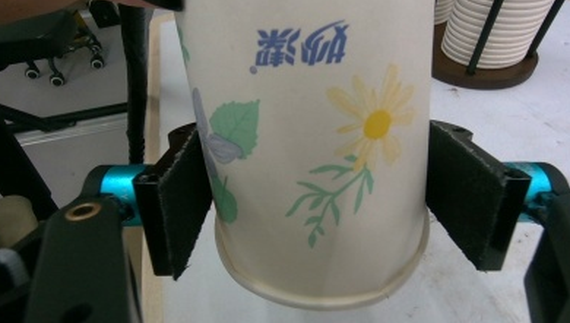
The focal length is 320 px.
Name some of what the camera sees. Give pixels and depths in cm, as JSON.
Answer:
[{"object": "cup", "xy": [310, 130], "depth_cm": 6.7}]

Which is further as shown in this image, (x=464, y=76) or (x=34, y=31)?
(x=34, y=31)

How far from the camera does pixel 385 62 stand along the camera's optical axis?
6.2 centimetres

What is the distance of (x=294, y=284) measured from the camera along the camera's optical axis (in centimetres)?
8.5

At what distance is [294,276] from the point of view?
0.084 meters

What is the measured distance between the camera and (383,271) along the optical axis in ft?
0.276

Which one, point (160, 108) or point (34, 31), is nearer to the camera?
point (160, 108)

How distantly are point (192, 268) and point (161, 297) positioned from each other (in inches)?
0.84

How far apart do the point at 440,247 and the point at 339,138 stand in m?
0.145

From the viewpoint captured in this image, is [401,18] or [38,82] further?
[38,82]

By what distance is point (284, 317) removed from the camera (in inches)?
6.34

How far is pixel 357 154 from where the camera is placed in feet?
0.228

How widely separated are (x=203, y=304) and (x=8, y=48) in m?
0.339

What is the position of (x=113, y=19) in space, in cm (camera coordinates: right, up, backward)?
(-110.2, 91.2, -203.8)

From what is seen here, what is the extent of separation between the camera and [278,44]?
0.061 metres

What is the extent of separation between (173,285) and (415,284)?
0.132 m

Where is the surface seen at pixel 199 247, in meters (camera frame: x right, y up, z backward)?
(-0.052, -0.052, -0.193)

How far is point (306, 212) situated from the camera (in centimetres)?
7.5
